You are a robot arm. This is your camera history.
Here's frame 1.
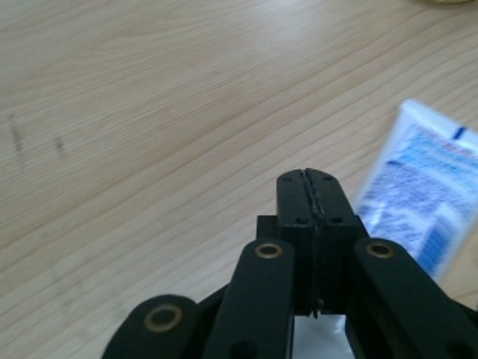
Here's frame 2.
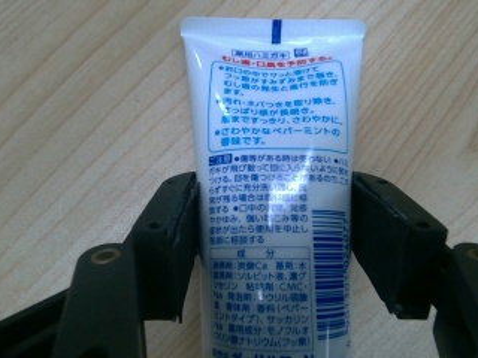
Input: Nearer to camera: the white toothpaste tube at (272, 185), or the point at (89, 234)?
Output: white toothpaste tube at (272, 185)
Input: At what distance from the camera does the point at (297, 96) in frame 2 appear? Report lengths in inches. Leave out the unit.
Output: 3.5
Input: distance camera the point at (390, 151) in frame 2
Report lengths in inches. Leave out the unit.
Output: 4.5
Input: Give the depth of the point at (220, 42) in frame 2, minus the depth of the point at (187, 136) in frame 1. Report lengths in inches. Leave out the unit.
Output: -3.8
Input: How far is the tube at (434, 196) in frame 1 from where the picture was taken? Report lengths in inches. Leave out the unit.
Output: 6.0
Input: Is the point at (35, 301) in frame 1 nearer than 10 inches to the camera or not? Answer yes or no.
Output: yes
